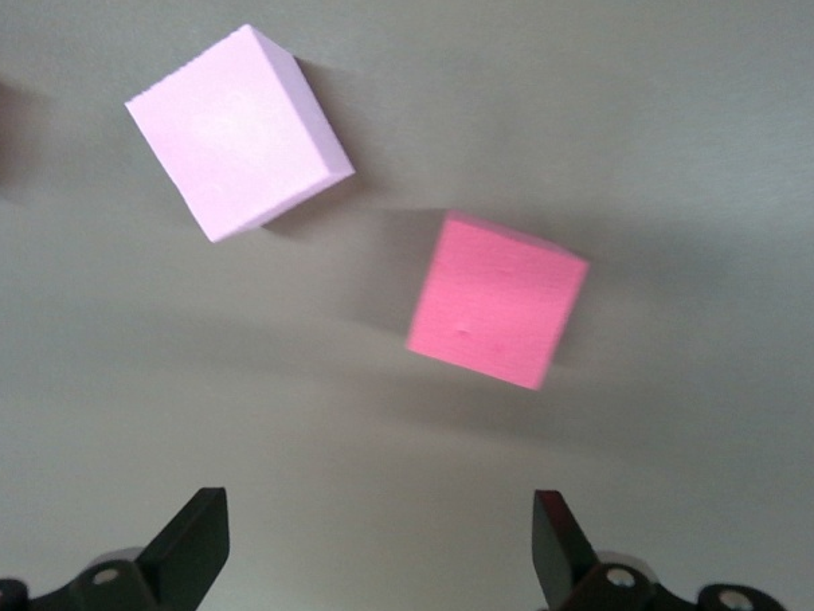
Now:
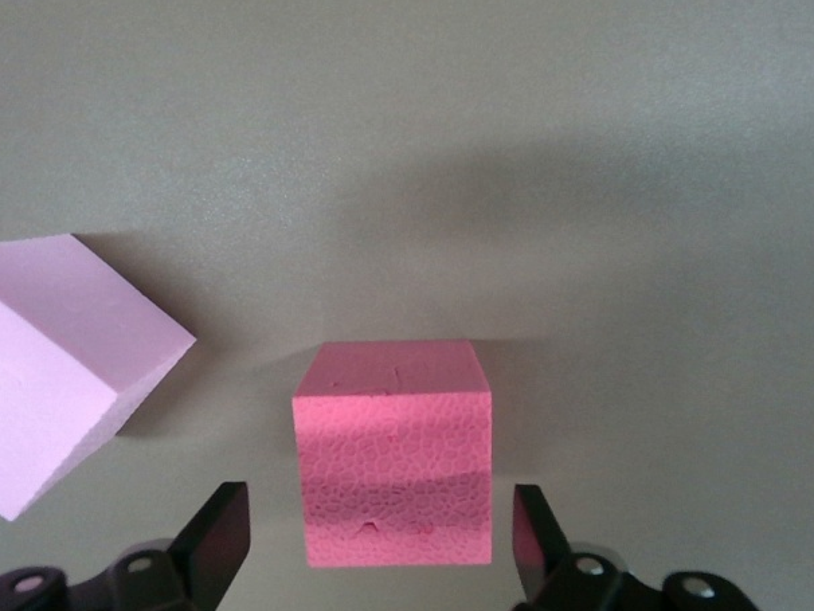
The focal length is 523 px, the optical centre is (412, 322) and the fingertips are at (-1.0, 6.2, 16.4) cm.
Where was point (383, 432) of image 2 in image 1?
[502, 266]
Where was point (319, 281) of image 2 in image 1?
[461, 158]
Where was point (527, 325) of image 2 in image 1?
[604, 248]
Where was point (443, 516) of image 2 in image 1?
[517, 343]
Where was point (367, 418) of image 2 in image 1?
[495, 252]
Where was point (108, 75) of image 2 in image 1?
out of view
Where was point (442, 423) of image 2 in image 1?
[547, 274]
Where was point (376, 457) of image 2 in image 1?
[490, 283]
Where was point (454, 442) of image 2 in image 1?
[550, 290]
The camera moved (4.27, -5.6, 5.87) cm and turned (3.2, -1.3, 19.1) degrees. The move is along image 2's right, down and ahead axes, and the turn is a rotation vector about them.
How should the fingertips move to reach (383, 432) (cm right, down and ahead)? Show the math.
In image 1: (502, 266)
Lens distortion: small
Corrected for the turn = (502, 266) rotated by (-3.2, 1.3, -19.1) degrees = (495, 266)
Shift in y = 266 - 432 = -166 px
Pixels from centre = 266 - 322 = -56 px
Depth = (focal length * move down - pixels from centre * move ahead) / shift = (523 * (-5.6) - (-56) * 5.87) / (-166) = (-2928.8 - (-328.72)) / (-166) = -2600.08 / (-166) = 15.7 cm
Right of the camera = (x - centre x) * depth / focal length = (383 - 412) * 15.7 / 523 = -0.9 cm
Down from the camera = (y - centre y) * depth / focal length = (432 - 322) * 15.7 / 523 = 3.3 cm
From the fingertips = (right, down, depth) - fingertips = (-0.9, 3.3, 15.7) - (-1.0, 6.2, 16.4) = (0.1, -2.9, -0.7) cm
Between the fingers? no
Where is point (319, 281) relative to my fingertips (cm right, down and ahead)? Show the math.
In image 1: (461, 158)
Lens distortion: small
Corrected for the turn = (461, 158) rotated by (-3.2, 1.3, -19.1) degrees = (421, 180)
Shift in x = 421 - 319 = 102 px
Pixels from centre = 421 - 412 = 9 px
Depth = (focal length * move right - pixels from centre * move ahead) / shift = (523 * 4.27 - 9 * 5.87) / 102 = (2233.21 - 52.83) / 102 = 2180.38 / 102 = 21.4 cm
Right of the camera = (x - centre x) * depth / focal length = (319 - 412) * 21.4 / 523 = -3.8 cm
Down from the camera = (y - centre y) * depth / focal length = (281 - 322) * 21.4 / 523 = -1.7 cm
From the fingertips = (right, down, depth) - fingertips = (-3.8, -1.7, 21.4) - (-1.0, 6.2, 16.4) = (-2.8, -7.9, 5.0) cm
Between the fingers? no
